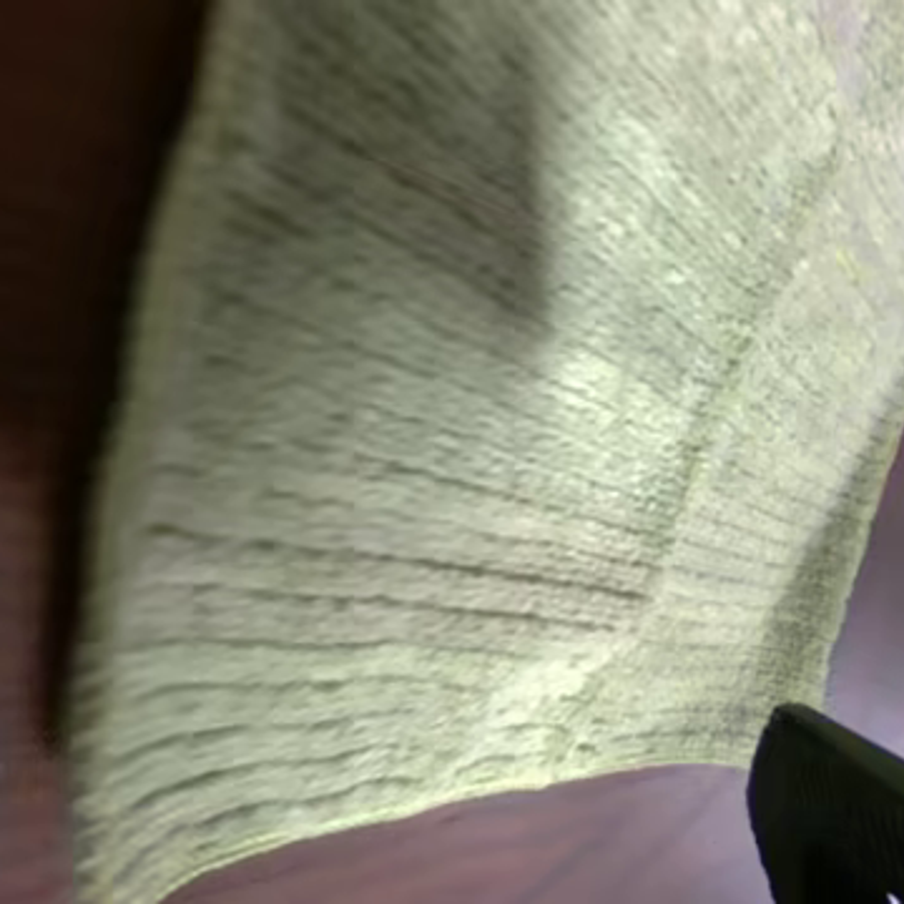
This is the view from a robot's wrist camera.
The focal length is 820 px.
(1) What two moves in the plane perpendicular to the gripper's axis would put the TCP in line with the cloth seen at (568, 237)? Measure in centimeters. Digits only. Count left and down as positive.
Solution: -3.6, -4.4
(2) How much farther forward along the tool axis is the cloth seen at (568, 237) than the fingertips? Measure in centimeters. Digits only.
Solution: 7.2
